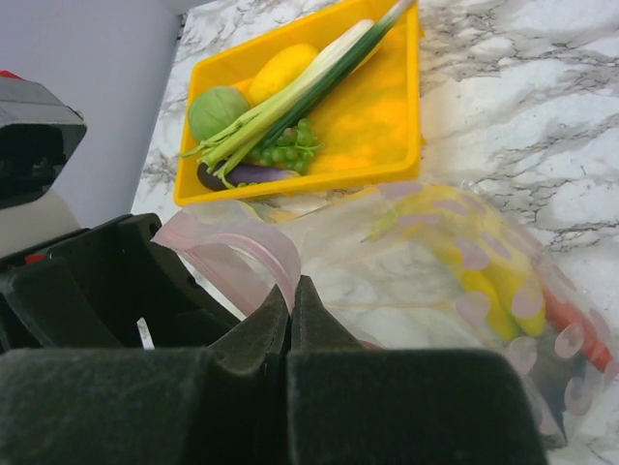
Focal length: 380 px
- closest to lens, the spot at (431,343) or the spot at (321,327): The spot at (321,327).
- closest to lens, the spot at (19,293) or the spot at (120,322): The spot at (19,293).
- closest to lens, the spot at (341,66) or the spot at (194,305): The spot at (194,305).
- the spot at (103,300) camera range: 6in.
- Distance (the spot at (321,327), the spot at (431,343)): 10in.
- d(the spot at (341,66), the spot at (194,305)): 15in.
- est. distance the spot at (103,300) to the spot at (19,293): 2in.
